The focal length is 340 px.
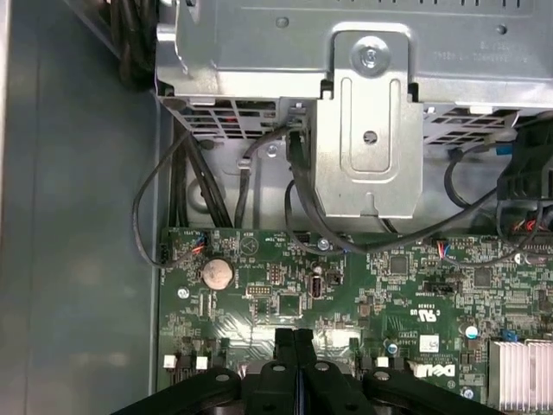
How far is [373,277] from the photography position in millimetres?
233

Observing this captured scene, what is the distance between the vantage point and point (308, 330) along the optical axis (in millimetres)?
147

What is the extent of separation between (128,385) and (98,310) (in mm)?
65

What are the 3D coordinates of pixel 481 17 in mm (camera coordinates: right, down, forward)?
(94, -88, 154)

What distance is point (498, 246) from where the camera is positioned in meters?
0.23

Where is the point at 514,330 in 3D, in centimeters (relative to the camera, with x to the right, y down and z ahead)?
(16.5, 8.2, 23.3)

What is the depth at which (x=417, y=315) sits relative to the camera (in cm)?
23.3

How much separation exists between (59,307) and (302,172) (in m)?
0.11

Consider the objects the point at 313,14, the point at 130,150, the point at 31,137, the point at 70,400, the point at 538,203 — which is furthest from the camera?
the point at 538,203

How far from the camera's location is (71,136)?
0.13 meters

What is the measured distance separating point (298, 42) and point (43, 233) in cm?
12.7

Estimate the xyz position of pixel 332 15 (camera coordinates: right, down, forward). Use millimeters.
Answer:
(26, -89, 153)

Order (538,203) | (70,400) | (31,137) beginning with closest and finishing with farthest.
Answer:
(31,137)
(70,400)
(538,203)

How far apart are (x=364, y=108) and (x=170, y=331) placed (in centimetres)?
18.6

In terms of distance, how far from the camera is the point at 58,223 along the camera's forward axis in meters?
0.12

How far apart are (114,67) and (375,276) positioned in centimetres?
19.8

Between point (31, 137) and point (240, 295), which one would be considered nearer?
point (31, 137)

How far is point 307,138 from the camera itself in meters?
0.17

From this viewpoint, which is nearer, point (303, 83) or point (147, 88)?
point (303, 83)

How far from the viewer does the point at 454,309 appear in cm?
23.3

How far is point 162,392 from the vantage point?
0.09 m

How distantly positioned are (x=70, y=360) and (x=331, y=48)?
16.9cm
